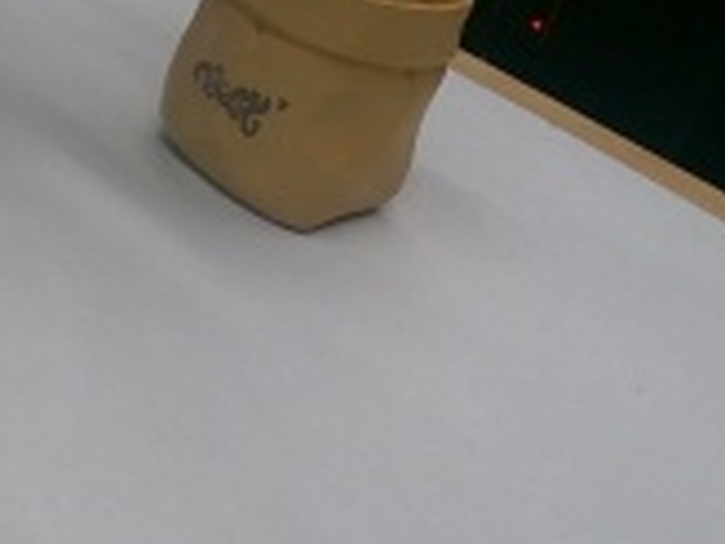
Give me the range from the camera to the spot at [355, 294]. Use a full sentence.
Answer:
From the viewpoint of this photo, the spot at [355, 294] is 284 mm away.
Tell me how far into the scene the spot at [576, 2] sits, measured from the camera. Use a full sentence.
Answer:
The image puts the spot at [576, 2] at a depth of 1915 mm.
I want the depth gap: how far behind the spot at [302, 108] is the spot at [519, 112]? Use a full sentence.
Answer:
Relative to the spot at [302, 108], the spot at [519, 112] is further back by 191 mm.
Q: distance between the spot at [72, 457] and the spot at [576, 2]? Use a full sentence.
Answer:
The vector from the spot at [72, 457] to the spot at [576, 2] has a length of 1869 mm.
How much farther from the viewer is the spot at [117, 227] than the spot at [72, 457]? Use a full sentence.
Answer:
Depth-wise, the spot at [117, 227] exceeds the spot at [72, 457] by 77 mm.
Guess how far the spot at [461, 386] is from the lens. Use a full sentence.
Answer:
Measured from the camera, the spot at [461, 386] is 262 mm away.
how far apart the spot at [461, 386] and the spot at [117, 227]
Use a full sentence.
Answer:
The direct distance between the spot at [461, 386] and the spot at [117, 227] works out to 107 mm.
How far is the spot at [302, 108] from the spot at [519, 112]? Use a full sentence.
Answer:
The spot at [302, 108] and the spot at [519, 112] are 214 mm apart.
